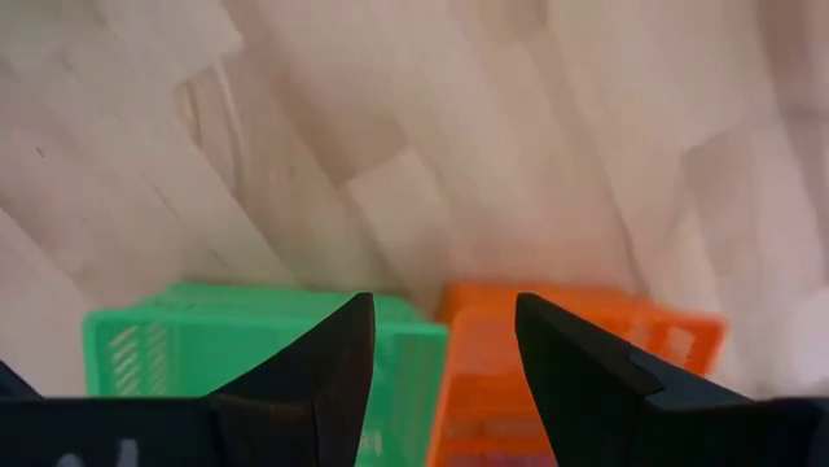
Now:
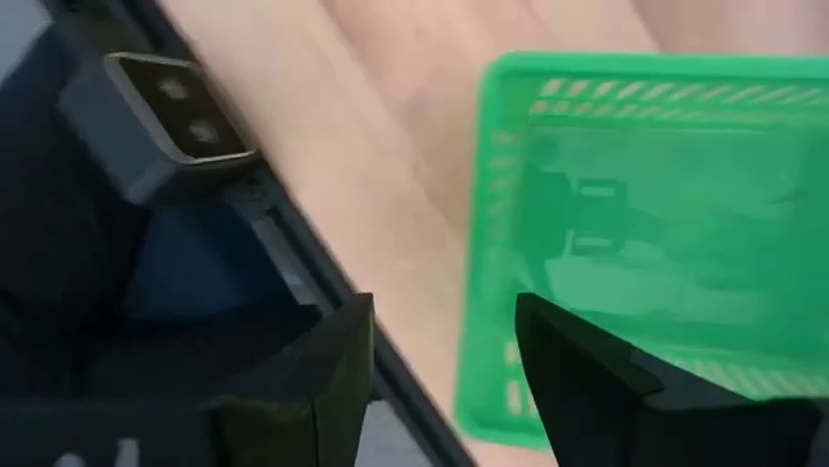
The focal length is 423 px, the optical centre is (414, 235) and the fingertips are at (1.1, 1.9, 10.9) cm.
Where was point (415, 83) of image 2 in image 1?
[85, 257]
